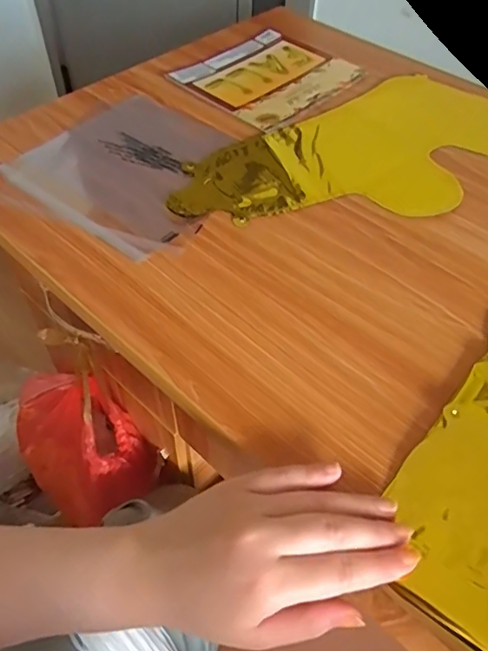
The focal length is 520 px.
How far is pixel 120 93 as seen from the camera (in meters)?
0.61

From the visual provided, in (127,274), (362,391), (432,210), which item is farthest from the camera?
(432,210)

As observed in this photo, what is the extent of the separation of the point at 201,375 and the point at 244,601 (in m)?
0.15

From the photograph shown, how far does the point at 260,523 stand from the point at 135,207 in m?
0.31

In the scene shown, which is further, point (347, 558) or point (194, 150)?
point (194, 150)

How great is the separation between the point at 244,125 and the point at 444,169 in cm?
21.2

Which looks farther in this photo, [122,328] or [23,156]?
[23,156]

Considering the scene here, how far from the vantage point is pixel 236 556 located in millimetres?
269

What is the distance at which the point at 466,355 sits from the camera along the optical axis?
37.8 centimetres

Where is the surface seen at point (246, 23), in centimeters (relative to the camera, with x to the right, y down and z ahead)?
(0.3, -40.8, 70.2)

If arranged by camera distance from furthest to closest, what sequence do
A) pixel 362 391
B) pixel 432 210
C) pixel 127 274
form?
pixel 432 210, pixel 127 274, pixel 362 391

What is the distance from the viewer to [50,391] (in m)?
0.63

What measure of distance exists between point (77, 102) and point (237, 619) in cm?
54.7

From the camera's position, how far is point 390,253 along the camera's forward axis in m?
0.45

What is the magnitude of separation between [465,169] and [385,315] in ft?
0.73

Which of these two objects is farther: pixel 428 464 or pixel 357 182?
pixel 357 182

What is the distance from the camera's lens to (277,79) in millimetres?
623

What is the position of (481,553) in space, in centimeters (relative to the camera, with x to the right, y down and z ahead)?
(13.3, 12.8, 29.0)

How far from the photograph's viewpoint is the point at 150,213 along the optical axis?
18.52 inches

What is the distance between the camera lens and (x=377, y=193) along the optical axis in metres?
0.50

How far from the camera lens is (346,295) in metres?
0.42

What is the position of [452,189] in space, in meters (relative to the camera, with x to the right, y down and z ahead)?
(0.202, -0.132, 0.503)

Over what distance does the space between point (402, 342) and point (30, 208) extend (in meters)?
0.35
